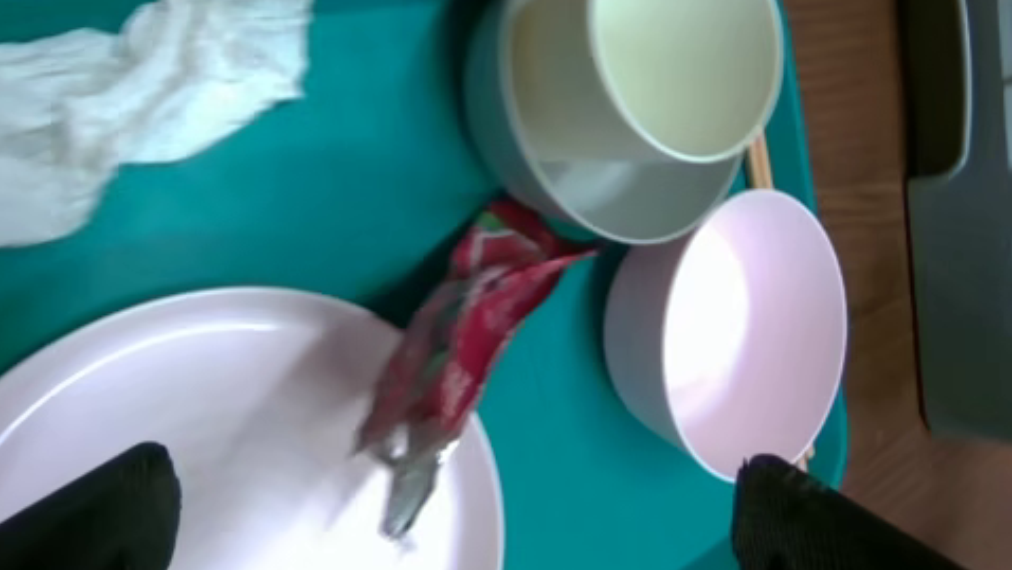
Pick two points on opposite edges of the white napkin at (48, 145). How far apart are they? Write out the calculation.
True size ≈ 5.5 cm
Endpoints: (39, 40), (57, 236)
Apparent size = sqrt((57 - 39)^2 + (236 - 40)^2) = 197 px
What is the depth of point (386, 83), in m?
0.246
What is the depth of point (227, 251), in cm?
21.8
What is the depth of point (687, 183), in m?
0.272
